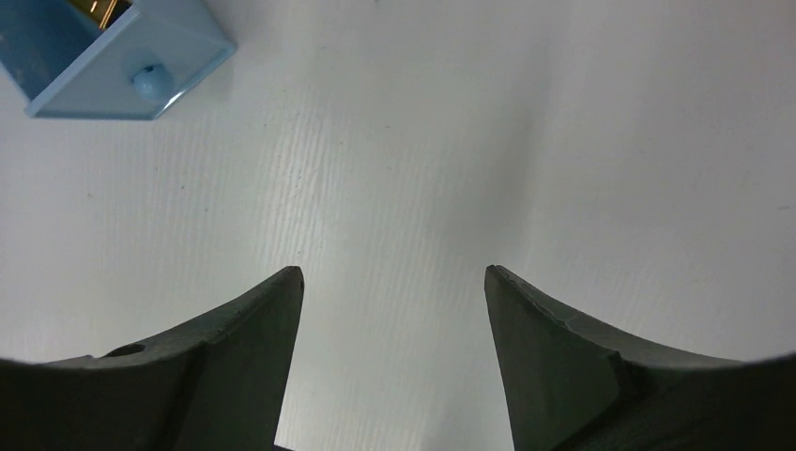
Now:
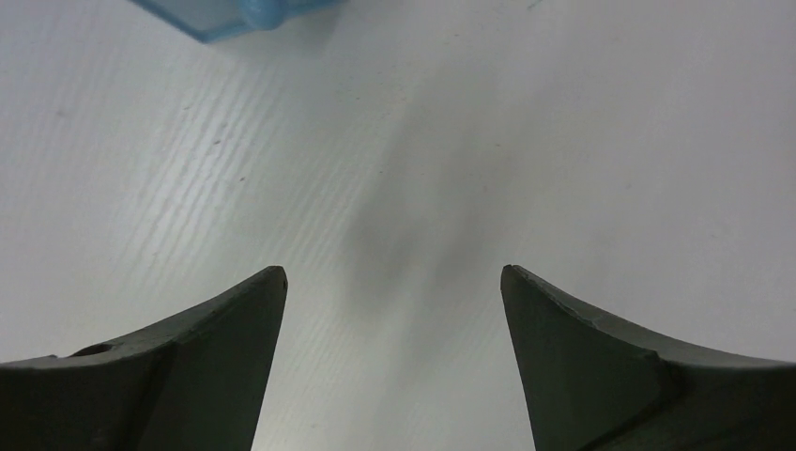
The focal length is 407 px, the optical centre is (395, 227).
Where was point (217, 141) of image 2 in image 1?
[183, 185]
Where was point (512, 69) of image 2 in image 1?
[381, 58]
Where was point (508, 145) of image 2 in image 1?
[398, 123]
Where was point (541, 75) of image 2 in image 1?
[408, 53]
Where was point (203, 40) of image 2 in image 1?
[149, 119]
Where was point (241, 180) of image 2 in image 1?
[207, 210]
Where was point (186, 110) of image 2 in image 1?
[159, 169]
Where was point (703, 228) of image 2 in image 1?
[632, 147]
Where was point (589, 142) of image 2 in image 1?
[474, 97]
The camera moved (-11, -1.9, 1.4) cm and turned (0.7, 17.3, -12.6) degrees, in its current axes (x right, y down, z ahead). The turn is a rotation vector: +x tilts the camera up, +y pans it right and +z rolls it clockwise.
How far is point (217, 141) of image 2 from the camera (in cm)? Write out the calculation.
In image 1: (183, 185)
Lens distortion: small
Without the rotation = (183, 185) rotated by (-0.7, -17.3, 12.6) degrees = (12, 109)
Disparity in x = 12 - 217 = -205 px
Pixels from centre = 12 - 395 = -383 px
Depth = (focal length × move right - pixels from centre × move ahead) / disparity = (407 × (-11) - (-383) × 1.4) / (-205) = (-4477 - (-536.2)) / (-205) = -3940.8 / (-205) = 19.2 cm
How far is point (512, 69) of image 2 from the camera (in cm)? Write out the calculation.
In image 1: (381, 58)
Lens distortion: small
Without the rotation = (381, 58) rotated by (-0.7, -17.3, 12.6) degrees = (294, 44)
Disparity in x = 294 - 512 = -218 px
Pixels from centre = 294 - 395 = -101 px
Depth = (focal length × move right - pixels from centre × move ahead) / disparity = (407 × (-11) - (-101) × 1.4) / (-218) = (-4477 - (-141.4)) / (-218) = -4335.6 / (-218) = 19.9 cm
